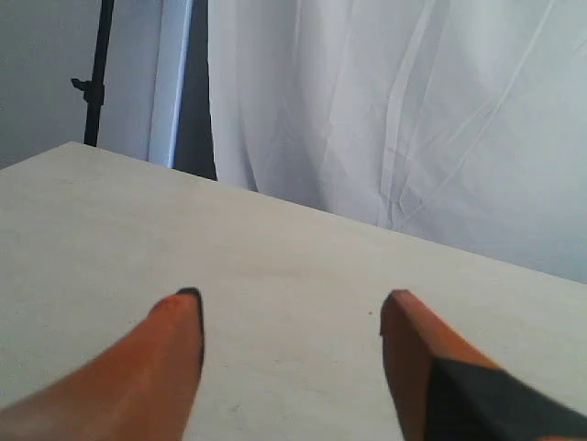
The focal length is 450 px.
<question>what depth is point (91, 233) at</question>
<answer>46.7 centimetres</answer>
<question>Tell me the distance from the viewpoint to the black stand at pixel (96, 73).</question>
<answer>73.2 centimetres</answer>
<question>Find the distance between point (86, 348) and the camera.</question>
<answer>33.1 centimetres</answer>
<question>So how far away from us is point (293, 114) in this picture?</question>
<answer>75.8 centimetres</answer>
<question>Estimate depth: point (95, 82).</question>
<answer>73.6 centimetres</answer>
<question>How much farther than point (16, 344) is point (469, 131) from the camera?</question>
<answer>39.0 centimetres</answer>
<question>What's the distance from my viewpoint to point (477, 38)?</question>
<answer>66.4 centimetres</answer>
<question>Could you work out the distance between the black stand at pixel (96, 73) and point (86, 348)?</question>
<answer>53.2 centimetres</answer>
